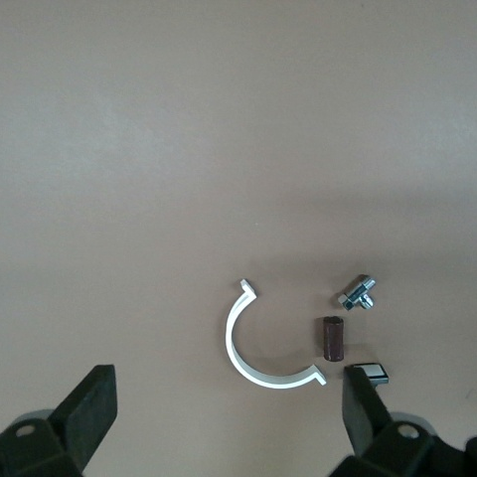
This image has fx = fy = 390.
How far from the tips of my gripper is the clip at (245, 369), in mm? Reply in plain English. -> The Euclidean distance from the gripper fingertips to the clip at (245, 369) is 430 mm.
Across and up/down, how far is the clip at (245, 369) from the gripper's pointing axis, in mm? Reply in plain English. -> Aligning the claw with the clip at (245, 369) in the gripper frame takes 2 mm left and 162 mm down.
